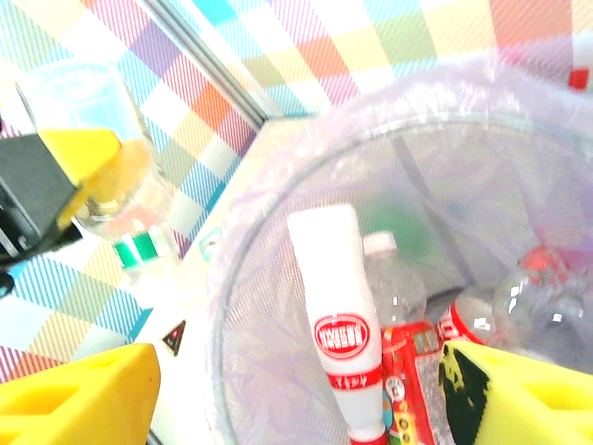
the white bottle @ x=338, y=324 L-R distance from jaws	33 mm right
